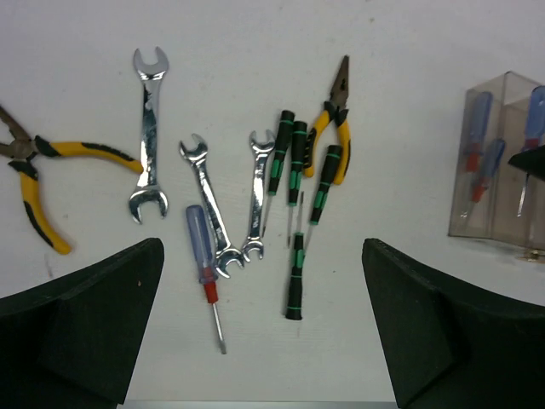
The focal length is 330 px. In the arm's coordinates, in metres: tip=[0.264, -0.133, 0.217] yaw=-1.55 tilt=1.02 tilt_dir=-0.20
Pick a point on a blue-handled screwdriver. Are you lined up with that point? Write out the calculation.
Blue-handled screwdriver: at (203, 256)
Going straight down, the gripper lands at: (203, 243)
Error right in the image ≈ 0.000 m
Error up in the image ≈ -0.013 m
Image right, in the arm's axes = (cos(yaw), sin(yaw)) = (cos(-1.55), sin(-1.55)) = (0.021, -1.000)
Image up, in the arm's axes = (-sin(yaw), cos(yaw)) = (1.000, 0.021)
Move = error right * image right + error up * image up = 0.000 * (0.021, -1.000) + (-0.013) * (1.000, 0.021) = (-0.013, 0.000) m
New position = tip + move = (0.264, -0.133) + (-0.013, 0.000) = (0.251, -0.133) m
Distance to move = sqrt((-0.013)^2 + 0.000^2) = 0.013 m
Lined up (within 0.02 m)? 0.013 < 0.02, so yes
